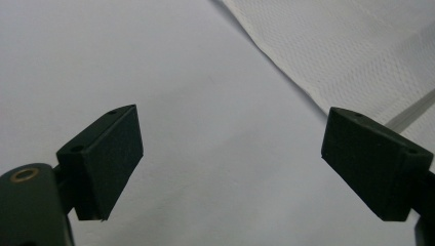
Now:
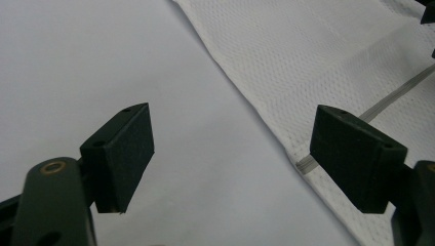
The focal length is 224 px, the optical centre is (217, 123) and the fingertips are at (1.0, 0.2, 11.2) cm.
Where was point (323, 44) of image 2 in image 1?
[369, 31]
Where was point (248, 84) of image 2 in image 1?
[297, 71]
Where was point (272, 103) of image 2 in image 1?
[324, 88]
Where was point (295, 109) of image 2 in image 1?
[348, 94]
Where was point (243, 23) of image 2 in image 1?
[285, 15]
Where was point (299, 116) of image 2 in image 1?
[353, 100]
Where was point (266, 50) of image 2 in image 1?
[310, 40]
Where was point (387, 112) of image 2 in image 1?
out of view
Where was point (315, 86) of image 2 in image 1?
[366, 71]
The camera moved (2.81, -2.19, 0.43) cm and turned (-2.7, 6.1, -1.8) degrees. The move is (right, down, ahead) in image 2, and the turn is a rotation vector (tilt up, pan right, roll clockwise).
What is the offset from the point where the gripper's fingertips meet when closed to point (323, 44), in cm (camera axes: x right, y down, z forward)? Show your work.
Match in image 1: (369, 31)
Lens distortion: small
Corrected for the turn = (369, 31) rotated by (2.7, -6.1, 1.8) degrees = (342, 29)
Parallax in x = 342 - 323 = 19 px
Pixels from centre = 342 - 217 = 125 px
Depth = (focal length * move right - pixels from centre * move ahead) / parallax = (224 * 2.81 - 125 * 0.43) / 19 = (629.44 - 53.75) / 19 = 575.69 / 19 = 30.3 cm
Right of the camera ≈ 14.5 cm
Down from the camera ≈ -10.8 cm
From the fingertips = (right, down, depth) - fingertips = (14.5, -10.8, 30.3) - (1.0, 0.2, 11.2) = (13.5, -11.0, 19.1) cm
Between the fingers? no
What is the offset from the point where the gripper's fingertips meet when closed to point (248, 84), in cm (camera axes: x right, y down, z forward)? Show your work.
Match in image 1: (297, 71)
Lens distortion: small
Corrected for the turn = (297, 71) rotated by (2.7, -6.1, 1.8) degrees = (273, 64)
Parallax in x = 273 - 248 = 25 px
Pixels from centre = 273 - 217 = 56 px
Depth = (focal length * move right - pixels from centre * move ahead) / parallax = (224 * 2.81 - 56 * 0.43) / 25 = (629.44 - 24.08) / 25 = 605.36 / 25 = 24.2 cm
Right of the camera = (x - centre x) * depth / focal length = (248 - 217) * 24.2 / 224 = 3.3 cm
Down from the camera = (y - centre y) * depth / focal length = (84 - 123) * 24.2 / 224 = -4.2 cm
From the fingertips = (right, down, depth) - fingertips = (3.3, -4.2, 24.2) - (1.0, 0.2, 11.2) = (2.3, -4.4, 13.0) cm
Between the fingers? no
